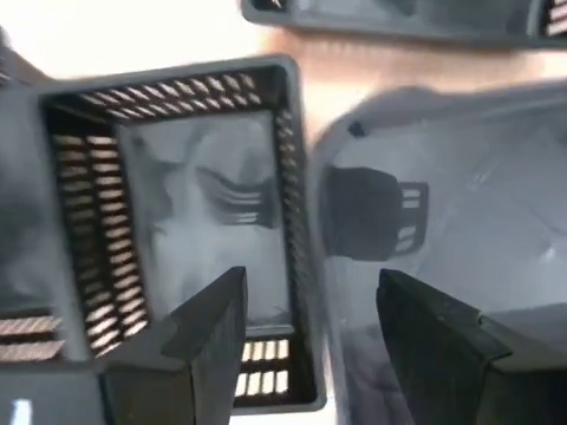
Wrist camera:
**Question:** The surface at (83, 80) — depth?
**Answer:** 15.0 centimetres

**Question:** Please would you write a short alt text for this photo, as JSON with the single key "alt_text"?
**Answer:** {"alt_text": "Black gripper fingers above grey plastic baskets and containers on a pale surface"}

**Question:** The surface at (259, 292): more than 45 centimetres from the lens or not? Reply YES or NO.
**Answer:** NO

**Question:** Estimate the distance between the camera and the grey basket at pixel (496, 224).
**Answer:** 21.2 centimetres

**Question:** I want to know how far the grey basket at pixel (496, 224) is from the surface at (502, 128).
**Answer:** 5.2 centimetres

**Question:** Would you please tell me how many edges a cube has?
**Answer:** A cube has 12 edges.

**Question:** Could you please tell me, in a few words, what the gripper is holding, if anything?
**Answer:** Nothing visible; its fingers are apart.

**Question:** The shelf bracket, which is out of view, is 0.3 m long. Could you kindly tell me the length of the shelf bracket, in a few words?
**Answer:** 0.3 m

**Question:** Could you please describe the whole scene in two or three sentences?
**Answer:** Several dark grey plastic containers sit close together on a pale surface, some with rows of slots in their sides. A smooth-sided container with a rounded corner is on the right, and a slotted basket is to the left of it. Two black gripper fingers reach in from the bottom of the slightly blurry view.

